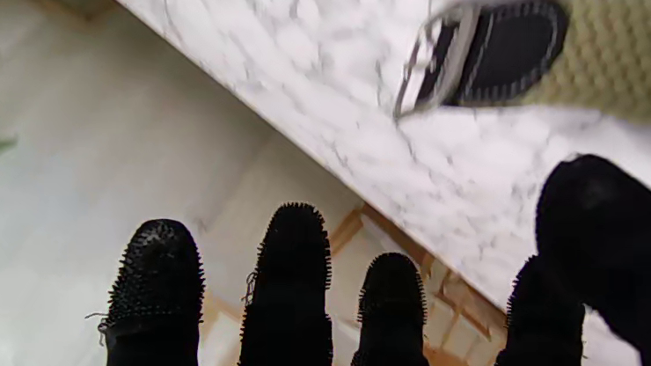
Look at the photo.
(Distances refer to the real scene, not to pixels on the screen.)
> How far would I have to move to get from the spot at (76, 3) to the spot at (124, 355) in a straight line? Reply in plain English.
As the crow flies, the spot at (76, 3) to the spot at (124, 355) is 49.4 cm.
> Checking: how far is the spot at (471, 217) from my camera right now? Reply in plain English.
The photo places the spot at (471, 217) at a depth of 36.0 cm.
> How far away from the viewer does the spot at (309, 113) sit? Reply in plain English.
From the look of it, the spot at (309, 113) is 38.2 cm from the camera.
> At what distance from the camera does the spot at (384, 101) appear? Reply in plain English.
The camera is separated from the spot at (384, 101) by 27.5 cm.
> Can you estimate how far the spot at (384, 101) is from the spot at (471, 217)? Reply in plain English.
In the real scene, the spot at (471, 217) and the spot at (384, 101) are separated by 13.6 cm, point to point.
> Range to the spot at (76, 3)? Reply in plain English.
Seen from the camera, the spot at (76, 3) lies at a depth of 50.0 cm.
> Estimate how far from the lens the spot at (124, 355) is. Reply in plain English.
From where the picture was taken, the spot at (124, 355) is about 10.1 cm away.
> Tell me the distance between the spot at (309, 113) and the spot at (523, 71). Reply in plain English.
From the spot at (309, 113) to the spot at (523, 71) it is 25.0 cm.
